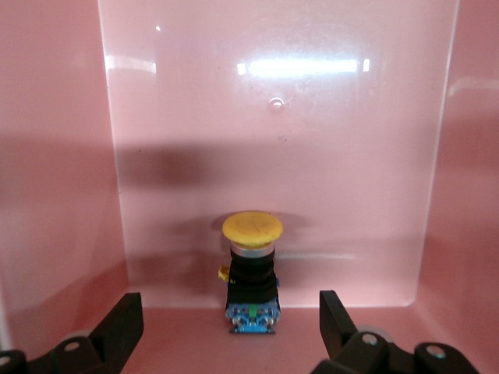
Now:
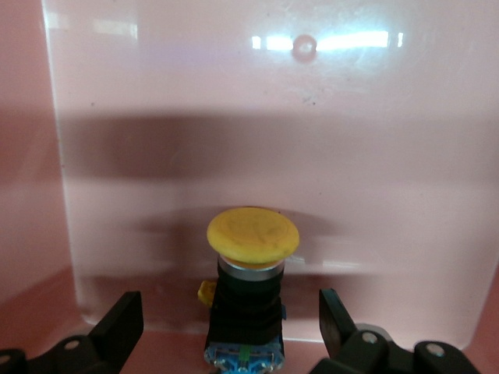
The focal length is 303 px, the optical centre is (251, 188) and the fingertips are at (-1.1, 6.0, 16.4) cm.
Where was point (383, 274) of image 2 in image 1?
[345, 253]
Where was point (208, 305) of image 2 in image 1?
[226, 280]
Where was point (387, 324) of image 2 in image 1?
[352, 288]
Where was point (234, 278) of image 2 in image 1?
[242, 257]
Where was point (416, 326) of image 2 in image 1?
[374, 289]
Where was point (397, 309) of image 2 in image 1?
[358, 277]
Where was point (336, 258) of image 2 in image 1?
[311, 242]
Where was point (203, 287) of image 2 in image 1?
[222, 268]
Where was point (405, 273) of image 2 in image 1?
[361, 250]
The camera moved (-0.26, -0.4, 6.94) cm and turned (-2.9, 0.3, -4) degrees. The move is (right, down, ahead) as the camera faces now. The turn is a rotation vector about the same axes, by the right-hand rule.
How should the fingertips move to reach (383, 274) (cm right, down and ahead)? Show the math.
In image 1: (345, 253)
Lens distortion: small
Corrected for the turn = (345, 253) rotated by (2.9, -0.3, 4) degrees = (338, 243)
Shift in x = 338 - 383 = -45 px
Pixels from centre = 338 - 251 = 87 px
Depth = (focal length · move right - pixels from centre · move ahead) / shift = (303 · (-0.26) - 87 · 6.94) / (-45) = (-78.78 - 603.78) / (-45) = -682.56 / (-45) = 15.2 cm
Right of the camera = (x - centre x) · depth / focal length = (383 - 251) · 15.2 / 303 = 6.6 cm
Down from the camera = (y - centre y) · depth / focal length = (274 - 188) · 15.2 / 303 = 4.3 cm
Offset = (right, down, depth) - fingertips = (6.6, 4.3, 15.2) - (-1.1, 6.0, 16.4) = (7.7, -1.7, -1.2) cm
Between the fingers? no
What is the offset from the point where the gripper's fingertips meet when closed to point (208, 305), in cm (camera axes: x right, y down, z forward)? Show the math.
In image 1: (226, 280)
Lens distortion: small
Corrected for the turn = (226, 280) rotated by (2.9, -0.3, 4) degrees = (219, 262)
Shift in y = 262 - 305 = -43 px
Pixels from centre = 262 - 188 = 74 px
Depth = (focal length · move down - pixels from centre · move ahead) / shift = (303 · (-0.4) - 74 · 6.94) / (-43) = (-121.2 - 513.56) / (-43) = -634.76 / (-43) = 14.8 cm
Right of the camera = (x - centre x) · depth / focal length = (208 - 251) · 14.8 / 303 = -2.1 cm
Down from the camera = (y - centre y) · depth / focal length = (305 - 188) · 14.8 / 303 = 5.7 cm
Offset = (right, down, depth) - fingertips = (-2.1, 5.7, 14.8) - (-1.1, 6.0, 16.4) = (-1.0, -0.3, -1.6) cm
Between the fingers? yes
